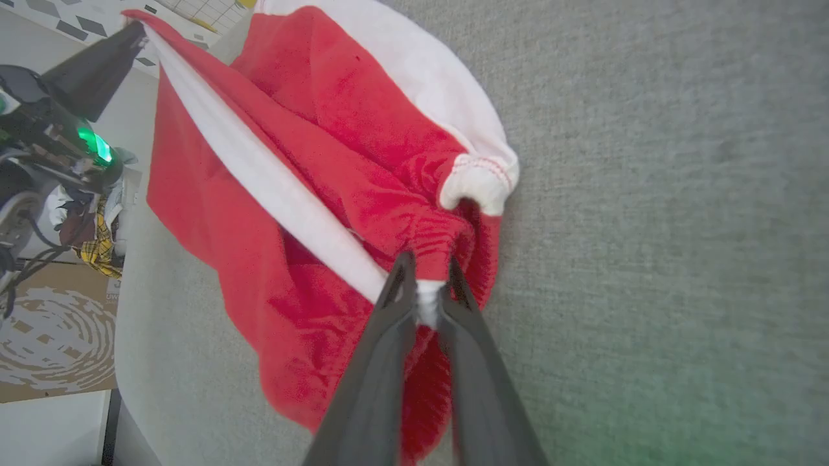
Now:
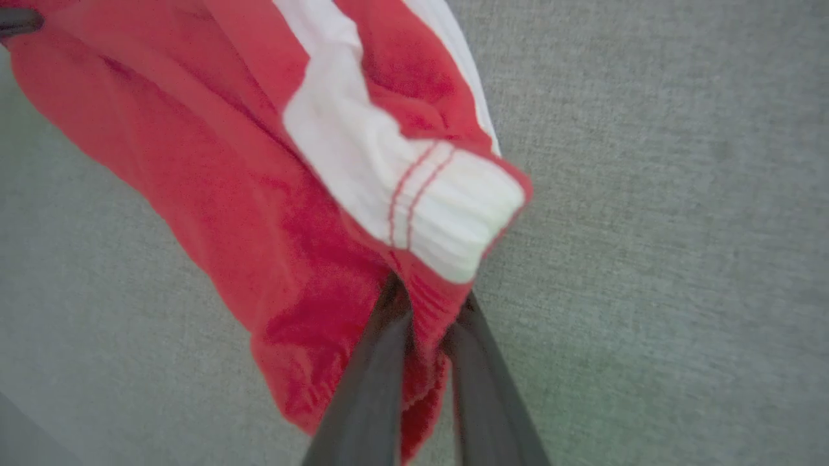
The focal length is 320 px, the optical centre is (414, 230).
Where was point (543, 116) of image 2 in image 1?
[548, 157]
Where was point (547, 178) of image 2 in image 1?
[565, 223]
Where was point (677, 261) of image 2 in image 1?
[762, 303]
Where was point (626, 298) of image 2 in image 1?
[699, 362]
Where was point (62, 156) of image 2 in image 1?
[199, 265]
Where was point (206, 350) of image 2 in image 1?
[288, 424]
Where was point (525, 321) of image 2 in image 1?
[570, 397]
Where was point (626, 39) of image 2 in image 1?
[625, 51]
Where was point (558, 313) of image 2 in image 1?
[609, 385]
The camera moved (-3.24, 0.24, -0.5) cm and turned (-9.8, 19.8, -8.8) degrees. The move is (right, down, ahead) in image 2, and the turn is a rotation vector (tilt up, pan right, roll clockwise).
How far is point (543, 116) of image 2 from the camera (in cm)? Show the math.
Match in image 1: (548, 157)
Lens distortion: small
With the camera's turn undone = (548, 157) rotated by (9.8, -19.8, 8.8) degrees = (447, 118)
Parallax in x = 447 - 543 = -96 px
Pixels from centre = 447 - 414 = 33 px
Depth = (focal length · move right - pixels from centre · move ahead) / parallax = (320 · (-3.24) - 33 · (-0.5)) / (-96) = (-1036.8 - (-16.5)) / (-96) = -1020.3 / (-96) = 10.6 cm
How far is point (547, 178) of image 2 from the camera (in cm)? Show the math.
Match in image 1: (565, 223)
Lens distortion: small
With the camera's turn undone = (565, 223) rotated by (9.8, -19.8, 8.8) degrees = (449, 184)
Parallax in x = 449 - 547 = -98 px
Pixels from centre = 449 - 414 = 35 px
Depth = (focal length · move right - pixels from centre · move ahead) / parallax = (320 · (-3.24) - 35 · (-0.5)) / (-98) = (-1036.8 - (-17.5)) / (-98) = -1019.3 / (-98) = 10.4 cm
